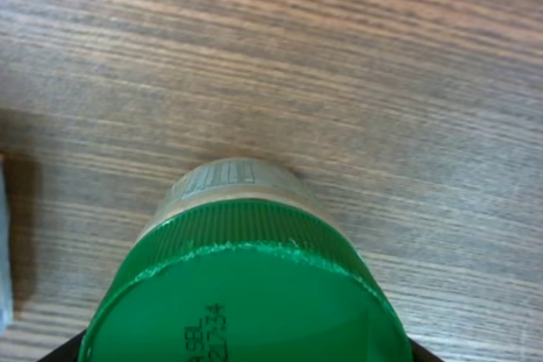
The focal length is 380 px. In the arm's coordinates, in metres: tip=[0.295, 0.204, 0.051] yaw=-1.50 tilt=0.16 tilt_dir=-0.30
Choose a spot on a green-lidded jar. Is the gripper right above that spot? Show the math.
Green-lidded jar: pixel (244, 328)
Spot straight below the gripper: (242, 344)
Error right in the picture ≈ -0.001 m
Error up in the picture ≈ 0.019 m
Picture right, in the arm's axes = (cos(yaw), sin(yaw)) = (cos(-1.50), sin(-1.50)) = (0.071, -0.997)
Picture up, in the arm's axes = (-sin(yaw), cos(yaw)) = (0.997, 0.071)
Move = error right × picture right + error up × picture up = -0.001 × (0.071, -0.997) + 0.019 × (0.997, 0.071) = (0.019, 0.002) m
Target = tip + move = (0.295, 0.204) + (0.019, 0.002) = (0.314, 0.206) m
Distance to move = √(0.019² + 0.002²) = 0.019 m
Lined up (within 0.02 m)? 0.019 < 0.02, so yes
